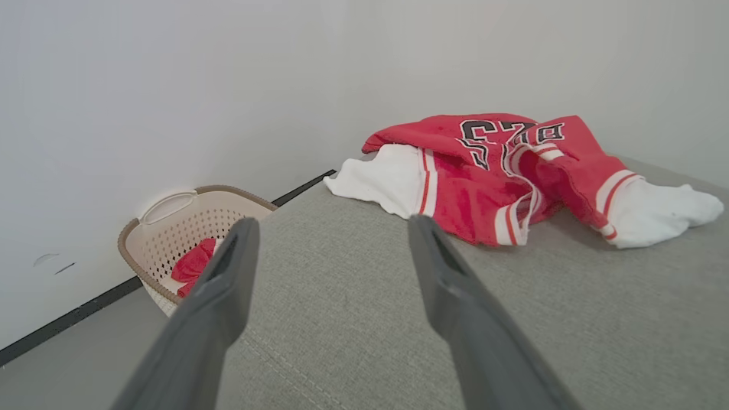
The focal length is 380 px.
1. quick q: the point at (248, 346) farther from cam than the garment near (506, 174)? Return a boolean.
false
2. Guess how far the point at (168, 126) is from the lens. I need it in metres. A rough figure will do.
0.70 metres
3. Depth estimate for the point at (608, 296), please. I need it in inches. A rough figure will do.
11 inches
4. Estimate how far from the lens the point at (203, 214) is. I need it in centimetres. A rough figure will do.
78 centimetres
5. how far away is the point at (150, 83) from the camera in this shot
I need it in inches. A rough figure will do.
25 inches
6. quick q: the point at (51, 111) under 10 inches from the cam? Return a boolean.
false
